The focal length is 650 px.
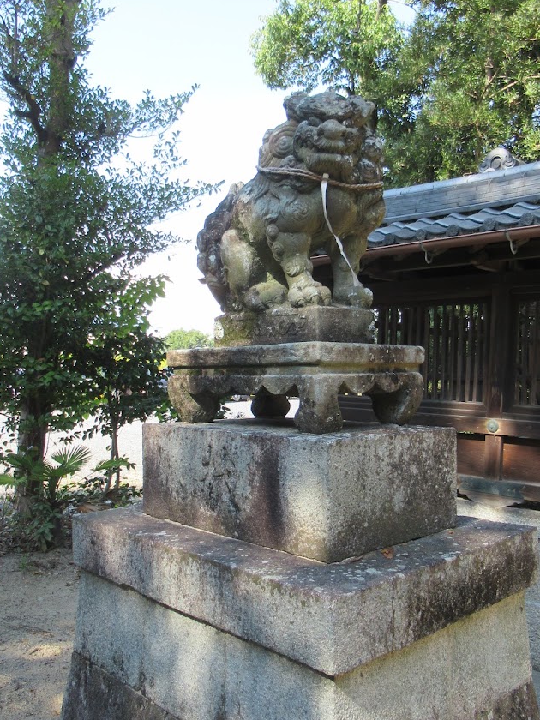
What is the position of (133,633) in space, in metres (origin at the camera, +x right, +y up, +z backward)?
(-0.54, -1.08, -2.58)

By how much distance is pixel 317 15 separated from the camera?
1433 centimetres

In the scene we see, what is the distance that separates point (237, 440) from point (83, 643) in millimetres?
1267

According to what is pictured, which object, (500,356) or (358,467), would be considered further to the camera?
(500,356)

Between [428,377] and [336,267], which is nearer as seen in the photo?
[336,267]

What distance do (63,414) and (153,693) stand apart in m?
4.64

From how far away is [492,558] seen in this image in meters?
2.31

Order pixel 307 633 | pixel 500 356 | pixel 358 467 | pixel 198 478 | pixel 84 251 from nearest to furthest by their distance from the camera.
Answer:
pixel 307 633, pixel 358 467, pixel 198 478, pixel 500 356, pixel 84 251

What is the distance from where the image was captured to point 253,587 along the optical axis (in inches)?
78.7

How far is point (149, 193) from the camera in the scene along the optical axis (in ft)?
23.4

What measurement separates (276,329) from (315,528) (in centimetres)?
78

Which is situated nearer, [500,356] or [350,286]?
[350,286]

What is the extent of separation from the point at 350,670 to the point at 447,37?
14350 millimetres

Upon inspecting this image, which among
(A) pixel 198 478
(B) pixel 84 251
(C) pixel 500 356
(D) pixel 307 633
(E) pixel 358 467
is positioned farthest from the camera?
(B) pixel 84 251

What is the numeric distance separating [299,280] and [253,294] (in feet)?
0.70

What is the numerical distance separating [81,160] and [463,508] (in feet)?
18.0

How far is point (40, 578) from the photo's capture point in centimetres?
612

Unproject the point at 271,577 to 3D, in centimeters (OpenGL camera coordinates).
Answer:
(0, -66, -197)

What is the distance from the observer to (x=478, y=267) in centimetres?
466

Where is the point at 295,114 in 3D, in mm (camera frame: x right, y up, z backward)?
(100, 961, -2553)

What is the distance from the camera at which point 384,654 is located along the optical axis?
1914mm

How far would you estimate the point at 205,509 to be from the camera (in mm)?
2544

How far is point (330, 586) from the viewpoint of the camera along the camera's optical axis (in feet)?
6.12
